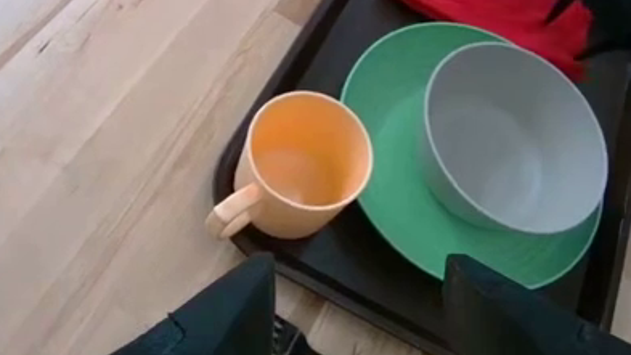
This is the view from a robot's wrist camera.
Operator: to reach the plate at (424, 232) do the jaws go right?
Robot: yep
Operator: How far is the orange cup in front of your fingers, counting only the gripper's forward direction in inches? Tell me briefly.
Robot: Still 12.2 in.
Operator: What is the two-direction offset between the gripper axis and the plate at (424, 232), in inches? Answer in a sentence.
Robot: To line the gripper up with the plate at (424, 232) in its own frame, it should move 3.1 in to the right and 5.1 in down.
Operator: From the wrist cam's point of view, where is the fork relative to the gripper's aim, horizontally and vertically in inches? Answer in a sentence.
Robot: Slide 1.2 in to the left and 7.3 in down.
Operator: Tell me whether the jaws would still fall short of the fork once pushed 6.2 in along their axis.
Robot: yep
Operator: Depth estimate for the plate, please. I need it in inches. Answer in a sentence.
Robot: That's 17.6 in.
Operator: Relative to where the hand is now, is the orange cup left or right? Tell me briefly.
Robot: Left.
